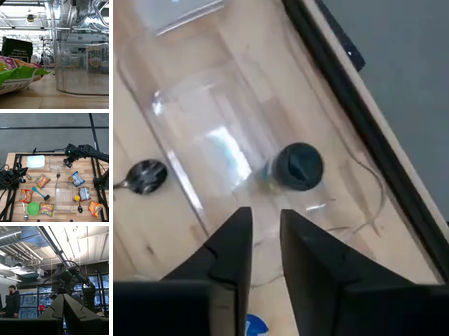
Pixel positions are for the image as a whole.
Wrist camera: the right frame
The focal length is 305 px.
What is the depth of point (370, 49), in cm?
141.0
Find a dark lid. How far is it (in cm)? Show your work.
Pixel: (298, 167)
Edges: (297, 143), (297, 190)
Size in pixels = 190 − 143 = 47 px
Physical size ≈ 4.3 cm
Distance = focal length × physical size / size in pixels = 305 × 4.3 / 47 = 27.9 cm
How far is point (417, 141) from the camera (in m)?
1.369
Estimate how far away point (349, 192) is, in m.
0.391
